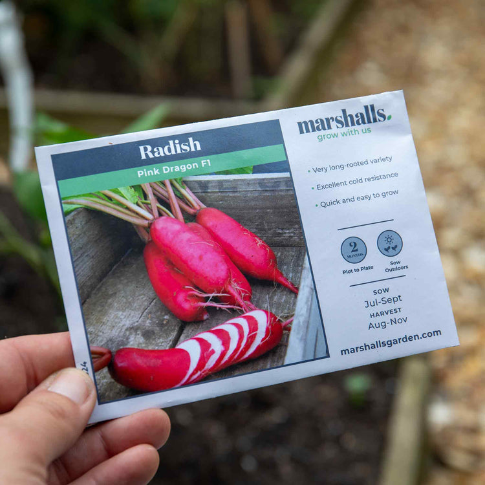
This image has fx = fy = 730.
The estimated width of the paper seed packet at 249,253 is 15 cm.
The distance between the lens and the paper seed packet at 249,253 is 31 cm.
